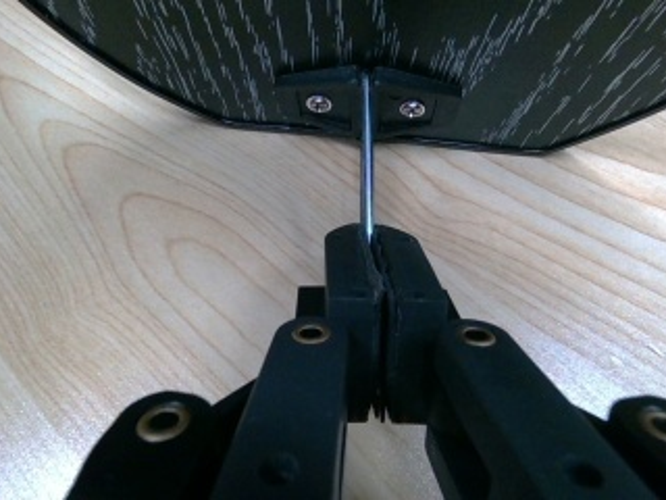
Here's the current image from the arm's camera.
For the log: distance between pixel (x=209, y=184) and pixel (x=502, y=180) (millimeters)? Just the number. 85
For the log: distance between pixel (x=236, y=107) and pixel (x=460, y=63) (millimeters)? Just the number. 69
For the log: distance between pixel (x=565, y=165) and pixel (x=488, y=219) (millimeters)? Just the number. 33
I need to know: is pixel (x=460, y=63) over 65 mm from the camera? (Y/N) Y.
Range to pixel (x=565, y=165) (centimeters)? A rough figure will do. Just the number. 14
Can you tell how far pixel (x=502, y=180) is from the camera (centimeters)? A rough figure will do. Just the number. 13
